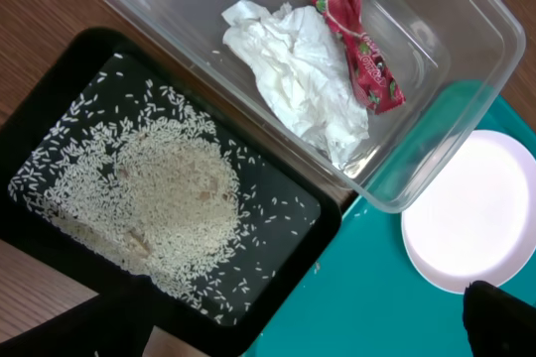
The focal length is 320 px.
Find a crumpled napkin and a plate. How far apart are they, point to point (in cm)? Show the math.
Crumpled napkin: at (291, 74), depth ≈ 29.1 cm
Plate: at (478, 212), depth ≈ 37.9 cm
Gap in the image plane ≈ 25.4 cm
Depth gap = 37.9 − 29.1 = 8.8 cm
Total distance = √(gap in the image plane² + depth gap²) = √(25.4² + 8.8²) = 26.9 cm
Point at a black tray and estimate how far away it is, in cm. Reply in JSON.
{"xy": [291, 254], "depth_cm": 34.3}
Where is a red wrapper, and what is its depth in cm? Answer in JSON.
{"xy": [362, 60], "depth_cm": 28.2}
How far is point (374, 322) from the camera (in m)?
0.372
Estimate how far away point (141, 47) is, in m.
0.292
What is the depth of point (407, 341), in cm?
38.3
